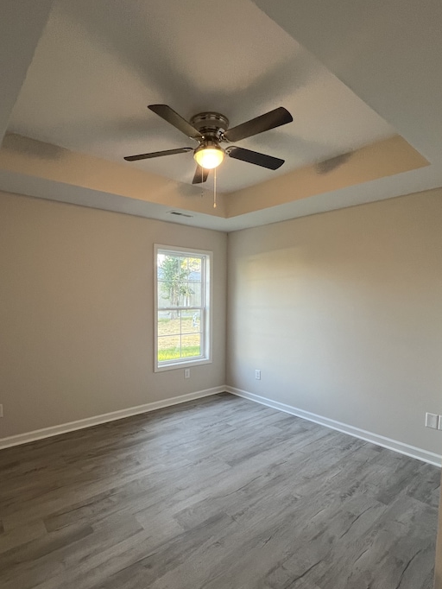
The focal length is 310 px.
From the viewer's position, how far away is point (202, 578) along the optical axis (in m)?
1.53

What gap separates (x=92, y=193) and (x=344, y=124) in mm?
2178

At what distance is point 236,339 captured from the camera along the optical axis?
4671mm

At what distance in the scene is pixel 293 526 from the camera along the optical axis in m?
1.94

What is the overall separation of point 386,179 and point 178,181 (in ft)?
6.52

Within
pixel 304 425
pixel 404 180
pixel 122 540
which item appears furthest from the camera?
pixel 304 425

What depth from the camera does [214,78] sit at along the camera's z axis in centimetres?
189

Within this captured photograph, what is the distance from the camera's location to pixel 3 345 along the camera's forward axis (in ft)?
9.27

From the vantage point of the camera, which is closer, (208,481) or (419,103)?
(419,103)

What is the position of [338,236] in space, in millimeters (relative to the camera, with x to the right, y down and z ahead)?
(1260, -612, 3548)

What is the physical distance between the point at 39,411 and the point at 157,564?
2098 millimetres

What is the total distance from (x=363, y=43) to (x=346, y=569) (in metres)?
2.52

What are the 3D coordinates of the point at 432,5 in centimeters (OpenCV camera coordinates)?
(73, -100, 123)

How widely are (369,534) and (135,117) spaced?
3.14m

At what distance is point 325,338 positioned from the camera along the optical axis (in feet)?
11.9

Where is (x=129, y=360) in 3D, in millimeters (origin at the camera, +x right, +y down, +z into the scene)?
(-1121, 816, 3684)

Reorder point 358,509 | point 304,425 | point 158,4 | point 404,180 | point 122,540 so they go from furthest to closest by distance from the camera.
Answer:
point 304,425 > point 404,180 > point 358,509 > point 122,540 > point 158,4

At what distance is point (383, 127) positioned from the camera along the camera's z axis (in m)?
2.45

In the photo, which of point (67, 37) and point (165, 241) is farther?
point (165, 241)

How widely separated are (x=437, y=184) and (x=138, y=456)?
11.6 ft

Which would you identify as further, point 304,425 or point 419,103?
point 304,425

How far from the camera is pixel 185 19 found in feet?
4.92

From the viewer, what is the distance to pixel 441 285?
9.49ft
